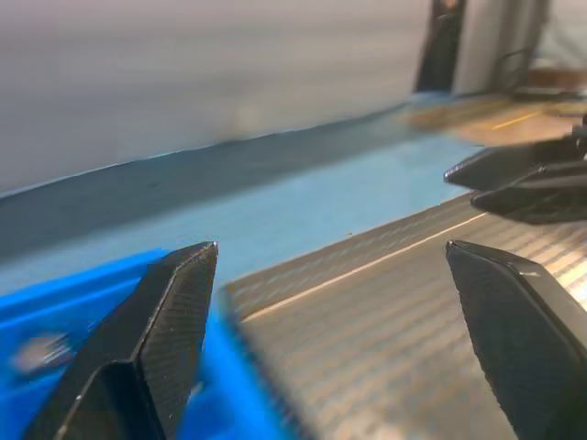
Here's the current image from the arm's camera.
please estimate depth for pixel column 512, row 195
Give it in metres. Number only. 0.175
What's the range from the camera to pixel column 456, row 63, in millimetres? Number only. 962
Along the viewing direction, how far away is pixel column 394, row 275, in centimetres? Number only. 33.5
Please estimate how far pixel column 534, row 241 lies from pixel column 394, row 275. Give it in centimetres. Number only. 16.5
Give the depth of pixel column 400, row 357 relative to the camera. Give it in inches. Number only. 10.0
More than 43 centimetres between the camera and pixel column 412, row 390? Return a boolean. false
